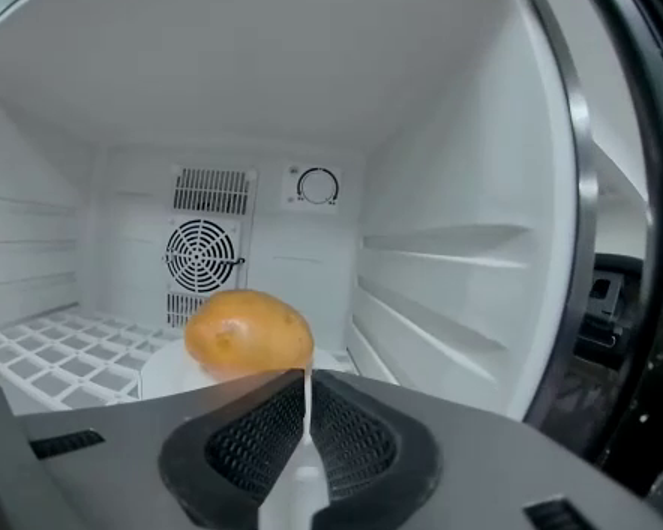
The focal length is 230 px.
By how much does the camera's distance to the point at (285, 274) exceed its distance to the point at (462, 328)?
151mm
Tell me the distance between the point at (285, 274) and the point at (369, 200).
116mm
Identify whichever of the point at (378, 90) and the point at (369, 200) lies farther from the camera.
the point at (369, 200)
